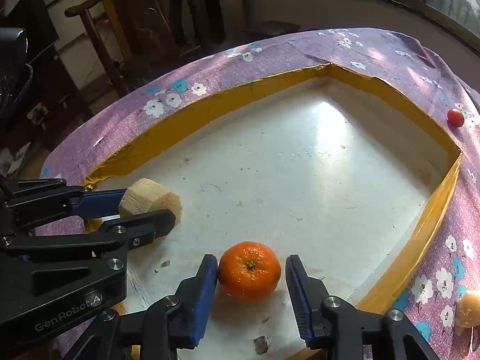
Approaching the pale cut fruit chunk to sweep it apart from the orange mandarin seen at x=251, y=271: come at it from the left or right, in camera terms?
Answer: right
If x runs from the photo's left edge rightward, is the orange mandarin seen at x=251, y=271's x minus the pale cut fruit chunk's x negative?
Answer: no
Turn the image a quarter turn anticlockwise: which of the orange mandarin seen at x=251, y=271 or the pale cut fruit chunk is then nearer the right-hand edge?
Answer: the orange mandarin
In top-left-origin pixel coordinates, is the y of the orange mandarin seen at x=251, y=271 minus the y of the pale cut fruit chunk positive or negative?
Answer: positive
